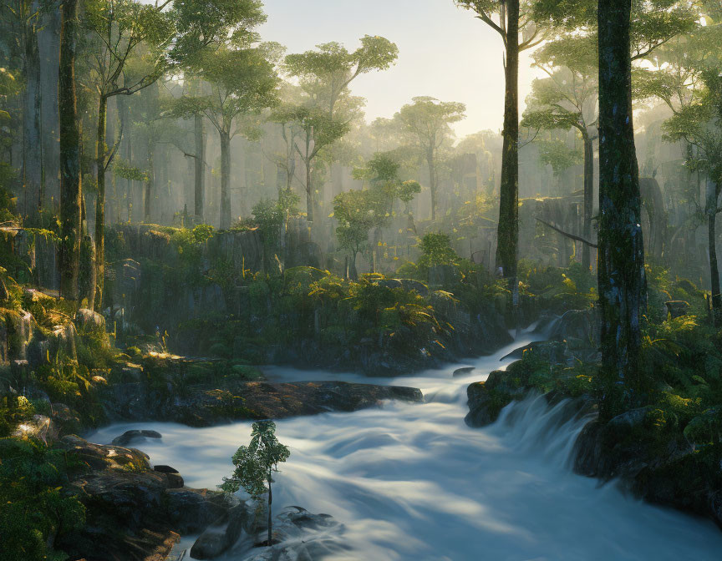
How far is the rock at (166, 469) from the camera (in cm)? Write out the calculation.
Opposite edges: (154, 470), (179, 472)
Real size ≈ 37.9 cm
Size in pixels = √((179 - 154)² + (472 - 470)²) = 25 px
Focal length ≈ 570 px
Depth = focal length · real size / size in pixels = 570 · 37.9 / 25 = 864.1 cm
